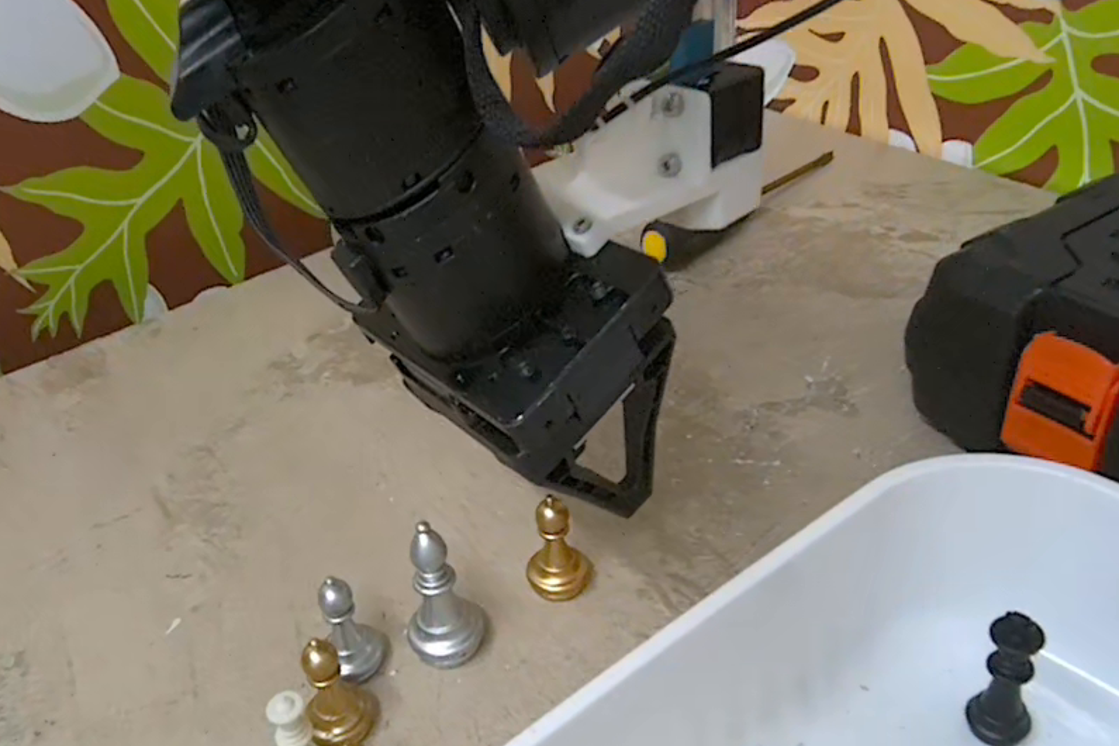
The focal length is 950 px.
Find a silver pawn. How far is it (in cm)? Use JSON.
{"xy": [359, 643], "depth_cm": 36.7}
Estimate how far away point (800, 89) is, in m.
0.77
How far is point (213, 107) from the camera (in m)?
0.24
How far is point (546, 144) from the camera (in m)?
0.25
